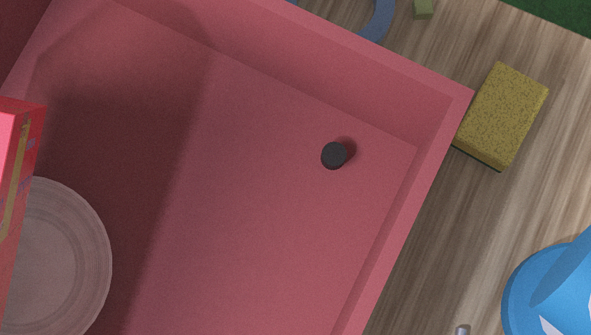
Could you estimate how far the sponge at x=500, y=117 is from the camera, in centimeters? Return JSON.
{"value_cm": 88}
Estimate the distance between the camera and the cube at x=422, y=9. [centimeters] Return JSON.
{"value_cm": 91}
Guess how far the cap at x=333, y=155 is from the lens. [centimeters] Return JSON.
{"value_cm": 88}
